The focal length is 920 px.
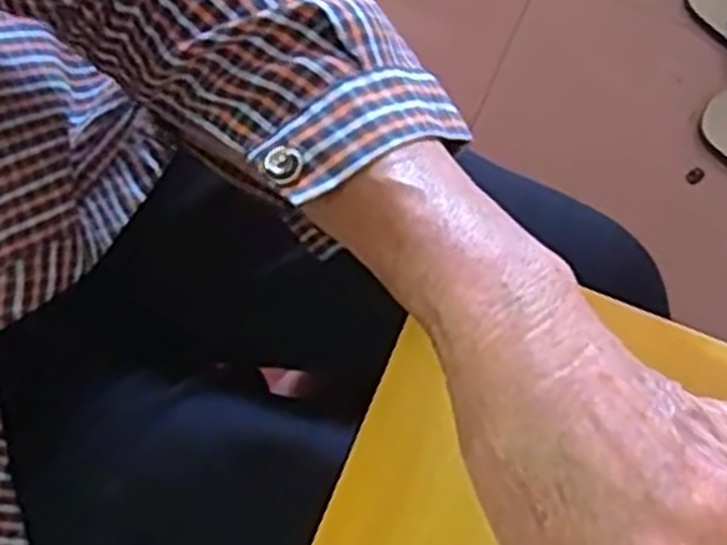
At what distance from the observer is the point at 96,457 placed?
417 millimetres

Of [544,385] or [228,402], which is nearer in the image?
[544,385]

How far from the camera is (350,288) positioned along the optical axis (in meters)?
0.50

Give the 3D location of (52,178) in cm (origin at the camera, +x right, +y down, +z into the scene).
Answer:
(-12.5, -3.9, 39.6)

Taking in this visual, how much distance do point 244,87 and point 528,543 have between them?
0.17 metres

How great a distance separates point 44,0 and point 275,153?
0.334ft

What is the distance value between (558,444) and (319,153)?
120 millimetres

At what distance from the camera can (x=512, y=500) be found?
0.27 metres

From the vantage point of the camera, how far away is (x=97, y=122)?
1.408ft

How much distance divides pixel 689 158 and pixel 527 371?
27.47 inches

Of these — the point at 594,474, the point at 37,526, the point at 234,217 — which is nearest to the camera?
the point at 594,474

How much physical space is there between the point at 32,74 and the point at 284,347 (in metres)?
0.18

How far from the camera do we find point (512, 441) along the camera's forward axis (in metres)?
0.26

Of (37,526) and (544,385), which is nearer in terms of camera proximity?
(544,385)

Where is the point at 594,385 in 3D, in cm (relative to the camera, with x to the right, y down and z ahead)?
(6.9, 3.3, 26.5)

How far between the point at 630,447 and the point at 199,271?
0.29 metres

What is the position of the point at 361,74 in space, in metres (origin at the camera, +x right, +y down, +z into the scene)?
(0.000, -0.067, 0.310)

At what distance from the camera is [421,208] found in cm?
28.7

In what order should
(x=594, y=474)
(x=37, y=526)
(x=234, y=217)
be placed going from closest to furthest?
(x=594, y=474) < (x=37, y=526) < (x=234, y=217)

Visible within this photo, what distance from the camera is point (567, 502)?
254mm

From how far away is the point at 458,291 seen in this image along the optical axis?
27.1 cm

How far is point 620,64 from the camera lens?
90.1 cm
